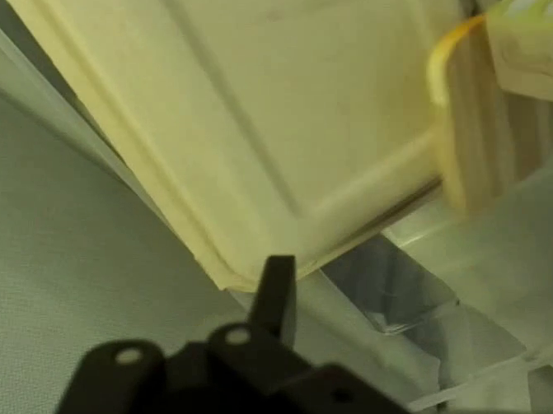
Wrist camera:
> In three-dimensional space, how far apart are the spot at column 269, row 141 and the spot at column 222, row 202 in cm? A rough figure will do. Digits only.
3
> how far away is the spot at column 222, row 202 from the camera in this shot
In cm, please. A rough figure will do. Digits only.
22
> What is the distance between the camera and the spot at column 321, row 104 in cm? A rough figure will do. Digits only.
21
